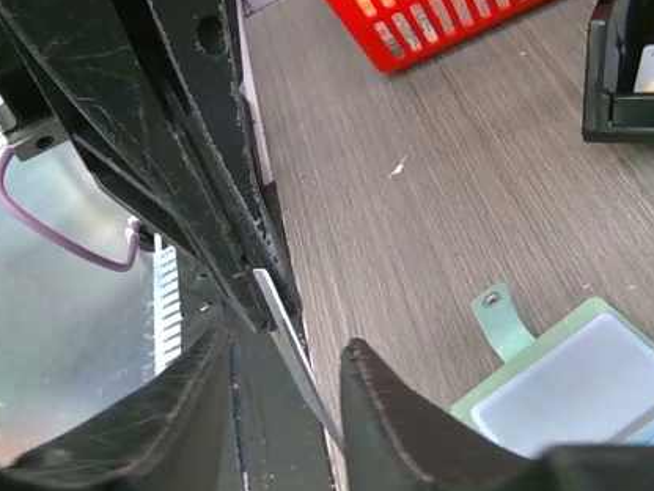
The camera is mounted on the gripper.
**Not the pixel distance, the real one: how far is the surface at <453, 424> from the surface at <88, 409>?**
0.453 m

**So how far away from us is the surface at <88, 409> in this picture?**
0.477 m

**Estimate depth: the surface at <95, 389>.**
0.486 m

**Work out how far the surface at <489, 169> is from the camera's viewpoint.**
0.428 m

**Between the surface at <489, 169> and the surface at <95, 389>, what's the distance?**
0.348 m

**Which sits in front relative to the camera, the surface at <469, 115> or the surface at <453, 424>?**
the surface at <453, 424>

